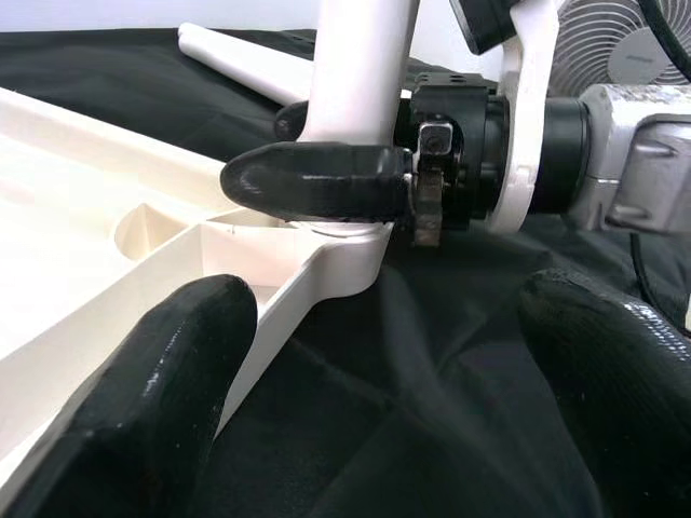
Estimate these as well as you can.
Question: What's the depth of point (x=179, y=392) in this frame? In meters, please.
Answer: 0.062 m

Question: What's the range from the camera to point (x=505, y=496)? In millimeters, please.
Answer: 150 mm

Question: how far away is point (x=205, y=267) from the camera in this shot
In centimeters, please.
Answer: 17.5 cm

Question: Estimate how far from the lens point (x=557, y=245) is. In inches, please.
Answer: 10.7 in

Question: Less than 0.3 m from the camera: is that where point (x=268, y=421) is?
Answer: yes

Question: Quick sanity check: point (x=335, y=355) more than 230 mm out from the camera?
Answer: no

